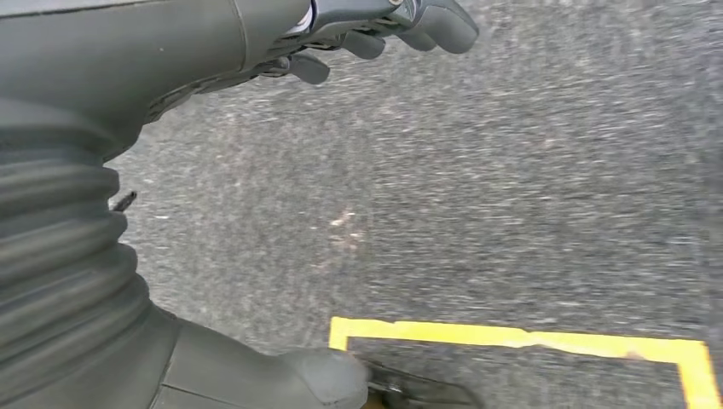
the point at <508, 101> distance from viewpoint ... 0.405 m.
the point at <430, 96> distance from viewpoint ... 0.438 m.
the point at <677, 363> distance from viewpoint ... 0.317 m.
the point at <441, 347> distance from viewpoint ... 0.387 m.
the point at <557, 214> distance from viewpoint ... 0.369 m.
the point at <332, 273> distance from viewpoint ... 0.445 m.
